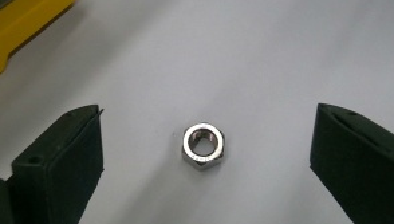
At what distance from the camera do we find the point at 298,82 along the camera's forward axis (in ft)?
0.576

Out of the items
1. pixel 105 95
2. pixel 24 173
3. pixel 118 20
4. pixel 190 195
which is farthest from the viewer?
pixel 118 20

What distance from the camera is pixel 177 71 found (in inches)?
6.92

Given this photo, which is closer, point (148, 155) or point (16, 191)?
point (16, 191)

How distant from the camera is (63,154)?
6.7cm

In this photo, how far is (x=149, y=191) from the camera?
144 millimetres

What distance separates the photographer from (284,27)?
19.4 cm

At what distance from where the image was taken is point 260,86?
0.569 ft

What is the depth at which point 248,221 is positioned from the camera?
14.0 centimetres

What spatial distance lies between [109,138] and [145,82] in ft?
0.131

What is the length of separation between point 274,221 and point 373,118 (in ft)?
0.268

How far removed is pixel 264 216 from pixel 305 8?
0.463ft

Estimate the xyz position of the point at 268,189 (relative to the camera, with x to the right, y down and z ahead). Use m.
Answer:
(0.035, 0.038, 0.147)

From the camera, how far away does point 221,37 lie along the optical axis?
0.189 metres

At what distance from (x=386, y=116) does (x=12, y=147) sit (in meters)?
0.206

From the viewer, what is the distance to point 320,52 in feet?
0.610

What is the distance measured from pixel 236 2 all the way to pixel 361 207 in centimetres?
16.1

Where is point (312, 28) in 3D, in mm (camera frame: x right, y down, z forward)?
(76, -55, 194)

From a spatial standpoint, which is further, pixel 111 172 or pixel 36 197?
pixel 111 172

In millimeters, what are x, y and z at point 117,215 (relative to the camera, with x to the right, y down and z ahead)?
(-39, 50, 138)

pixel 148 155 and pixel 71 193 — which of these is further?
pixel 148 155

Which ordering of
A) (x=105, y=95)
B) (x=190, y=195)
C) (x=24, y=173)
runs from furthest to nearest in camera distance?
(x=105, y=95) > (x=190, y=195) > (x=24, y=173)

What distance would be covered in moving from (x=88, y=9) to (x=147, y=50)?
0.182ft
